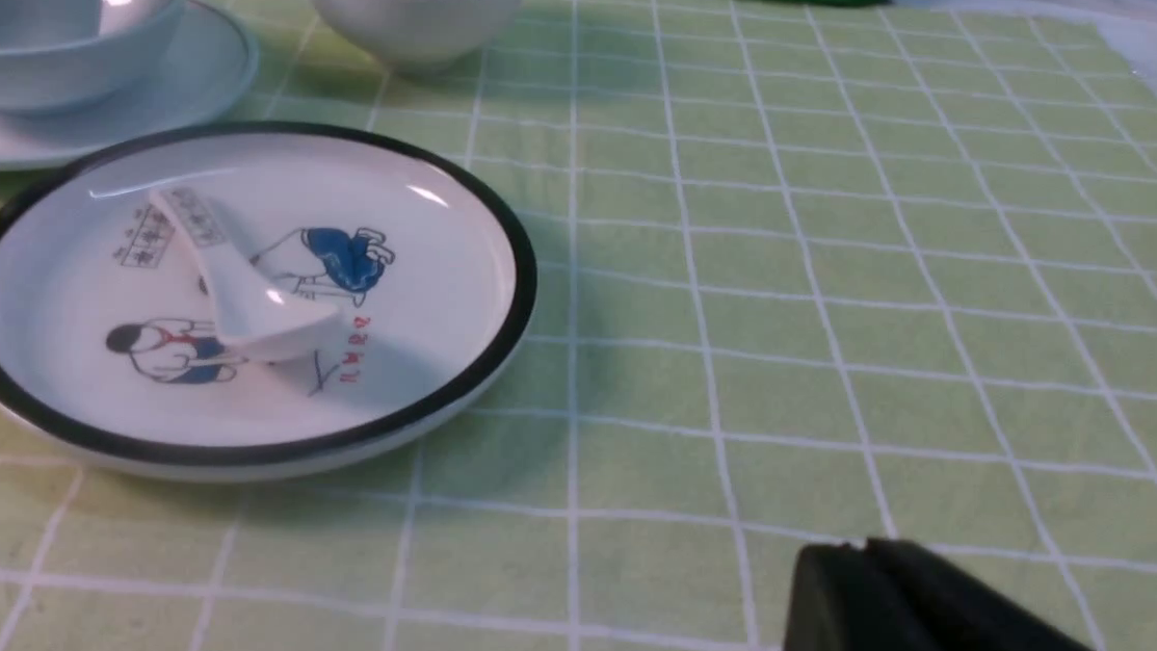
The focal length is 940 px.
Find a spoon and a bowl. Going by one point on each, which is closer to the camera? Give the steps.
Spoon: pixel (273, 326), depth: about 30.0 cm
Bowl: pixel (417, 19), depth: about 42.8 cm
Depths: 30.0 < 42.8
Closer: spoon
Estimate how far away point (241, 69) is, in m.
0.426
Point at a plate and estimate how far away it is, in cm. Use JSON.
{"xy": [375, 232], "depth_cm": 36.1}
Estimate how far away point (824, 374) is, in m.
0.327
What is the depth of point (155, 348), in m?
0.307
